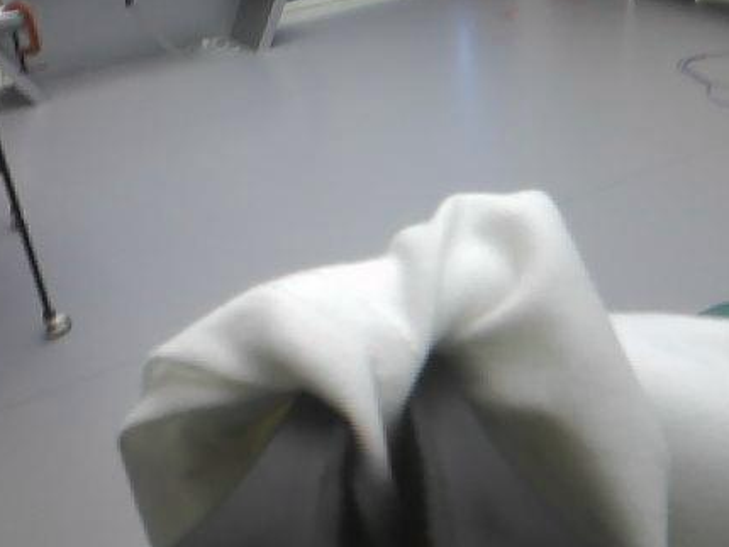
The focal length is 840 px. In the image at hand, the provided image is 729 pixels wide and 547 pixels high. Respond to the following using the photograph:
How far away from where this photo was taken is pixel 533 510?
80 mm

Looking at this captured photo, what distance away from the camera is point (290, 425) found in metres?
0.097

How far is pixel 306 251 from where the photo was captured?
7.854 ft

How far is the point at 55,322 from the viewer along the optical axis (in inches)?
85.53

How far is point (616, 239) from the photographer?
230.2cm

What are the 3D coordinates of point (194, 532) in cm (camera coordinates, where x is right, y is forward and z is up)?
(-1.5, 7.7, -2.3)

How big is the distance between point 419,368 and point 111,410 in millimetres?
1905

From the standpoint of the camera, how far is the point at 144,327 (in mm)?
2151

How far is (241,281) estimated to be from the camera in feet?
7.506

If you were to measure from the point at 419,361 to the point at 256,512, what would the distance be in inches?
1.26

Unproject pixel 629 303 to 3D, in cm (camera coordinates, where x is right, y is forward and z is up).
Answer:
(64.5, 205.0, -7.3)

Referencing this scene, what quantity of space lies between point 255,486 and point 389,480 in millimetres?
20

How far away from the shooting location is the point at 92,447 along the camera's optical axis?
71.35 inches

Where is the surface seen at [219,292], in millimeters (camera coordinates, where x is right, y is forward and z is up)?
(-387, 2258, -48)

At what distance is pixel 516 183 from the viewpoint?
2635 millimetres
